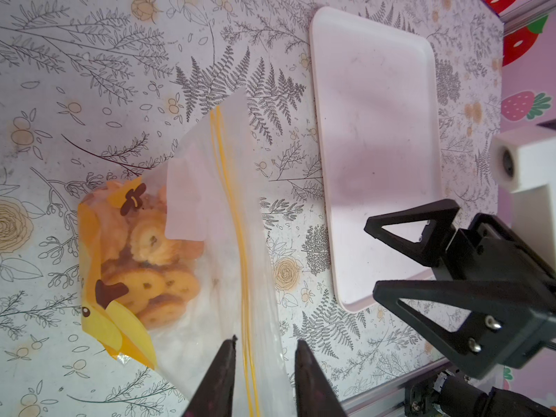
* **lens-to-surface at (29, 166) distance (mm):** 174
* **the surface at (339, 386) observed depth (mm):** 330
* **the surface at (297, 186) depth from viewpoint (mm):** 297
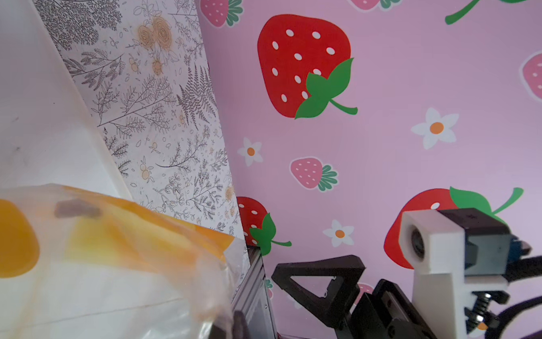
* **lens-to-surface at (296, 330) distance (mm):** 752
* **the surface at (74, 145) observed depth (mm):** 238
* **the surface at (176, 181) depth from viewpoint (mm):** 387
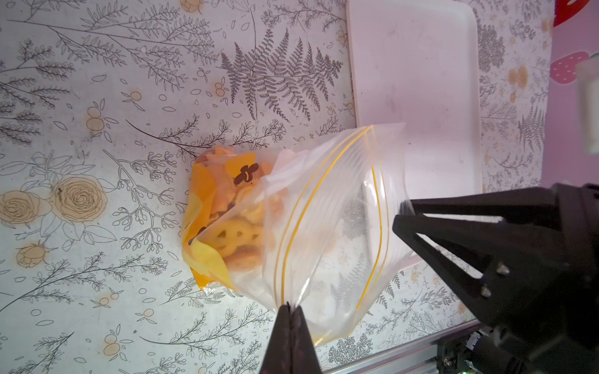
* **lens-to-surface at (428, 286) distance (mm):** 366
* **the surface at (250, 114) observed depth (mm):** 240
* **the surface at (94, 36) depth from viewpoint (mm):** 187
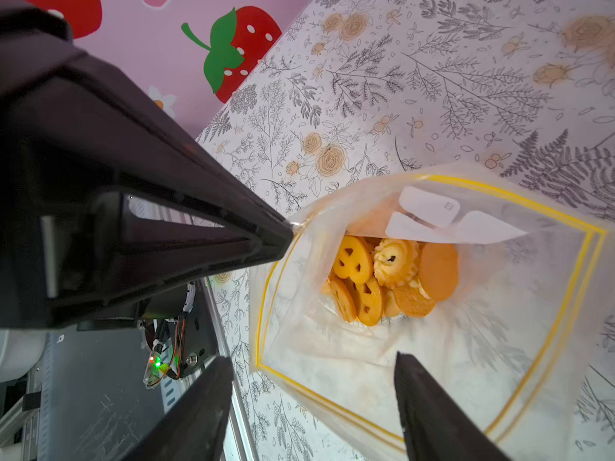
* **lens-to-surface at (322, 35) distance (mm):** 372
* **the surface at (285, 446) observed depth (mm):** 264
* **the surface at (200, 85) depth from viewpoint (mm):** 489
